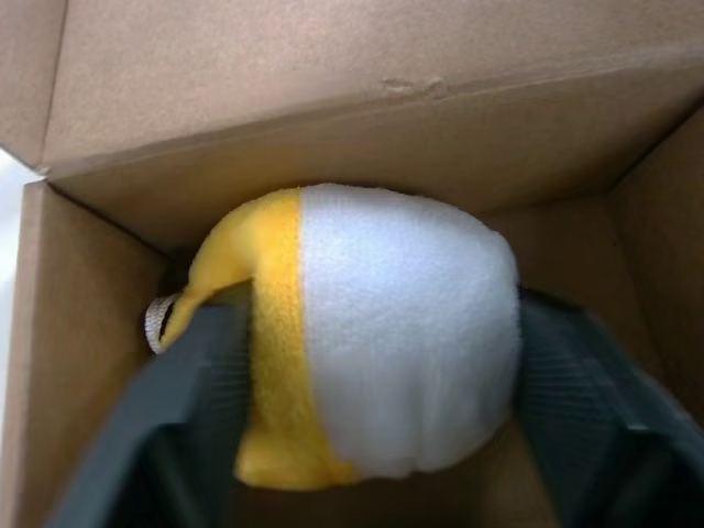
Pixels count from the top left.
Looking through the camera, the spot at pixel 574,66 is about 7 cm away.
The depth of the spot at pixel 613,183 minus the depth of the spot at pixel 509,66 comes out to 4 cm.
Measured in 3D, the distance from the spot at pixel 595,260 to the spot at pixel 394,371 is 7 cm.
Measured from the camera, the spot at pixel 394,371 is 7 cm away.
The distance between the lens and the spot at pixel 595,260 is 11 cm.
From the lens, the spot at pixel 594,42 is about 7 cm away.
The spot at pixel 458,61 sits 7 cm from the camera.
